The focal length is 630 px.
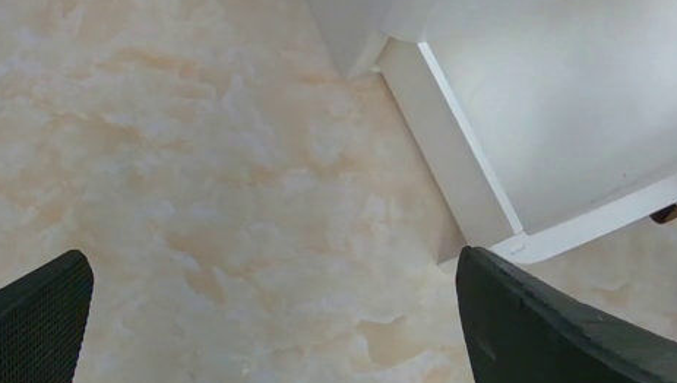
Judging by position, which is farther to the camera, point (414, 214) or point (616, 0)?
point (616, 0)

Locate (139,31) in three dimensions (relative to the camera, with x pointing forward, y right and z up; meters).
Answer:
(0.389, -0.127, 0.102)

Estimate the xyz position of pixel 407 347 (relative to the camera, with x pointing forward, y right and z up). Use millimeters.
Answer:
(379, 39, -92)

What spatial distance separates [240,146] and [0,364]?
0.972 ft

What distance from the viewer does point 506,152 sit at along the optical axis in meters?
0.417

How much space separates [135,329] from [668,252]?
33.8cm

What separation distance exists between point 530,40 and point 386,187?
5.61 inches

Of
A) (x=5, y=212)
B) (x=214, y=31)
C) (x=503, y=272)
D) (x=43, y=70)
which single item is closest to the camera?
(x=503, y=272)

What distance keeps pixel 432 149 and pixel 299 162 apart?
0.264 feet

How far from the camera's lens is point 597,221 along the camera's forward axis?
338mm

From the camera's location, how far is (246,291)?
1.204 ft

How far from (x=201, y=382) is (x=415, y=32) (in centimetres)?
22.3

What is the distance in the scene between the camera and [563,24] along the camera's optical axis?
44.2 centimetres

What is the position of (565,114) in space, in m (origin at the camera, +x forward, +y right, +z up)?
(0.428, 0.146, 0.050)

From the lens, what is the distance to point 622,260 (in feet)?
1.378

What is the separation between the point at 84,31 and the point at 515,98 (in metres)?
0.280

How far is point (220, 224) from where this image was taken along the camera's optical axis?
0.373 meters

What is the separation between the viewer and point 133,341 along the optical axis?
1.141ft

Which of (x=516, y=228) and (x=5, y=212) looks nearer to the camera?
(x=516, y=228)

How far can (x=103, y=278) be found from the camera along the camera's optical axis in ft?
1.155

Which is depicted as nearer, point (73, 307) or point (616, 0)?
point (73, 307)

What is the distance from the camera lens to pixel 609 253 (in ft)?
1.377

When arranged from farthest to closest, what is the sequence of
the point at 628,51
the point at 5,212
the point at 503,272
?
the point at 628,51, the point at 5,212, the point at 503,272
